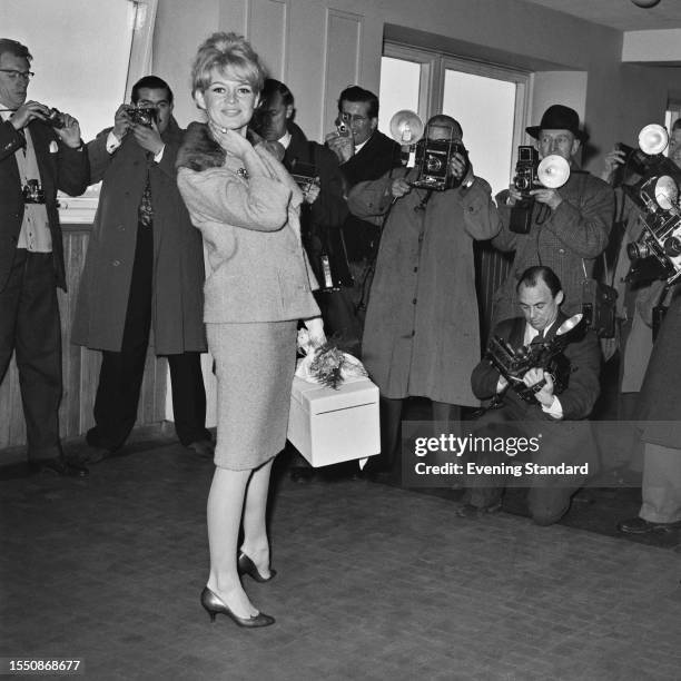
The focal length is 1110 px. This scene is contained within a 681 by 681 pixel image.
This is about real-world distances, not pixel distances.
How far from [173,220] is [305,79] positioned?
126 cm

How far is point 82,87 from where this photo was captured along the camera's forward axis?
494 centimetres

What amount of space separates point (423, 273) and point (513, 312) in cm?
39

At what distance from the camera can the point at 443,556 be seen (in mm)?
3699

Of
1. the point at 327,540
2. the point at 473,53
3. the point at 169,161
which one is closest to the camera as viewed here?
the point at 327,540

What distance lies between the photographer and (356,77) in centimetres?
582

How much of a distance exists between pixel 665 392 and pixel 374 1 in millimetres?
2952

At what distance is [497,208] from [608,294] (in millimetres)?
554

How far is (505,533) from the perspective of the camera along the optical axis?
156 inches

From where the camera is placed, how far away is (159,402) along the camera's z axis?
5.23 meters

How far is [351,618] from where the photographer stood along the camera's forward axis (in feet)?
10.3

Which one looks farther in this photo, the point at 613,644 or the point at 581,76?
the point at 581,76

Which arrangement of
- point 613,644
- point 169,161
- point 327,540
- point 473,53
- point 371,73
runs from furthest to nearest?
point 473,53 → point 371,73 → point 169,161 → point 327,540 → point 613,644

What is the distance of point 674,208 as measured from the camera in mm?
3980

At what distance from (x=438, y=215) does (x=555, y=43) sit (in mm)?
3514

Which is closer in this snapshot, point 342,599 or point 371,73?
point 342,599

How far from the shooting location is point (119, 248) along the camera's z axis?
15.2 feet

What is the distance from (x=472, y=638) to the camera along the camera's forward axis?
304cm

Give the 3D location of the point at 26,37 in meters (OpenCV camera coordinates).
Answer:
(-1.32, -1.27, 4.65)

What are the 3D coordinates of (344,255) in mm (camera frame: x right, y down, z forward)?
(16, -347, 4527)

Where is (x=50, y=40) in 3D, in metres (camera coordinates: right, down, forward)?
(-1.24, -1.28, 4.75)

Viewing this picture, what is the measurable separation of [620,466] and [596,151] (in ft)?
11.9

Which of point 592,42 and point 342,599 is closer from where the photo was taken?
point 342,599
